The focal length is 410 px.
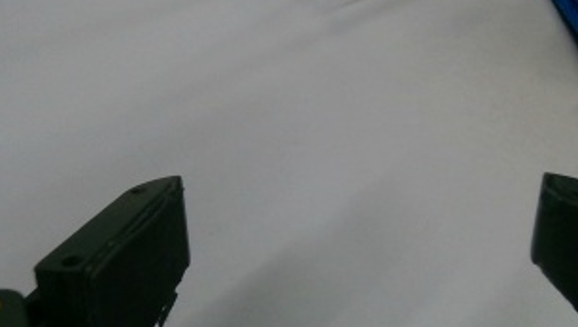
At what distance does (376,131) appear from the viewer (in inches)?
7.31

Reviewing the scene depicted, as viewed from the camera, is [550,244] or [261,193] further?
[261,193]

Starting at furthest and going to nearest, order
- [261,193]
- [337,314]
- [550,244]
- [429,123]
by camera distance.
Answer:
[429,123] → [261,193] → [337,314] → [550,244]

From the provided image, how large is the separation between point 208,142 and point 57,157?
5.8cm

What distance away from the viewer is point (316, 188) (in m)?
0.17

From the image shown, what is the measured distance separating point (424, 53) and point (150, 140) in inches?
5.87

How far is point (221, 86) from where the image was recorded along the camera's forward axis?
195mm

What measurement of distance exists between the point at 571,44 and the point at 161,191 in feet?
0.86

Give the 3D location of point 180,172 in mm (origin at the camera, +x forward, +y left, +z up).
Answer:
(165, 43, -4)

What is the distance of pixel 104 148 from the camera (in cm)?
17.0

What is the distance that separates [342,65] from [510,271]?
0.12 metres

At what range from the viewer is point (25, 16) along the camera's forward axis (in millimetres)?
215

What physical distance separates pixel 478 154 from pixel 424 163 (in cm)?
2.9

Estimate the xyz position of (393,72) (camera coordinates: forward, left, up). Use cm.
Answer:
(21.1, -5.5, 4.7)

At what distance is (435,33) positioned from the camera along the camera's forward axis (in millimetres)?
234

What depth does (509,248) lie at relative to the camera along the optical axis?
0.15 metres

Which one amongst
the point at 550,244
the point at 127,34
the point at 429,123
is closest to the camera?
the point at 550,244

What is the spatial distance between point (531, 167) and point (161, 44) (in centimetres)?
18.7

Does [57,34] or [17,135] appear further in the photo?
[57,34]

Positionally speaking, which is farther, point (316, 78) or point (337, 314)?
point (316, 78)

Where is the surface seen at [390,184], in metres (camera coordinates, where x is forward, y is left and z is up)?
(0.169, -0.042, -0.009)

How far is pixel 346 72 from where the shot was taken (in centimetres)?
20.7

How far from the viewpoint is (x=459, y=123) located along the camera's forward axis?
19.2 centimetres
